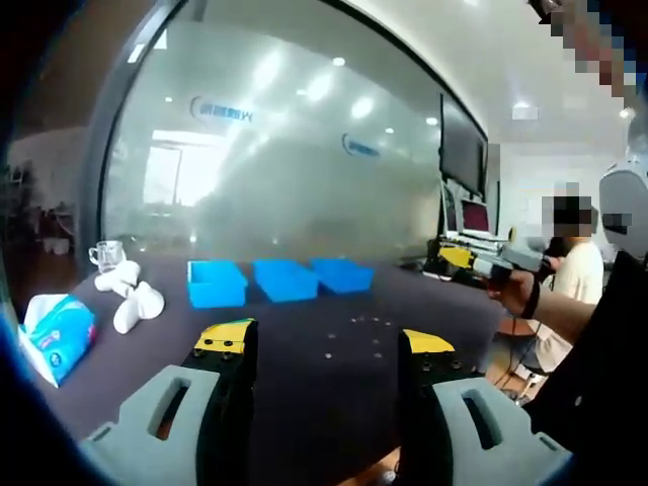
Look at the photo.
So how far away from us is pixel (356, 184) in this picture? Answer in inches. Tell me briefly.
Measured from the camera, pixel (356, 184) is 38.3 inches away.
In this picture, how far from the camera is pixel (468, 222)? Answer in inches. Tell me briefly.
Pixel (468, 222) is at a depth of 51.3 inches.
What's the straight distance from pixel (280, 273) over to pixel (382, 116)? Answer in inches. Tell me briefly.
The straight-line distance between pixel (280, 273) and pixel (382, 116) is 37.6 inches.
Depth estimate for pixel (357, 354), please. Answer in inches. Tell me briefly.
Along the camera's viewing axis, pixel (357, 354) is 10.8 inches out.
Next, the distance between pixel (357, 354) and pixel (393, 195). Answer in inches. Tell me briefly.
The direct distance between pixel (357, 354) and pixel (393, 195) works out to 38.5 inches.
What's the depth to pixel (393, 195)? Answer in inches. Tell me briefly.
The depth of pixel (393, 195) is 44.2 inches.
Say how far pixel (356, 184) is from pixel (352, 58). Answer in inches. Tell me briefly.
The estimated distance from pixel (352, 58) to pixel (356, 184) is 28.0 inches.
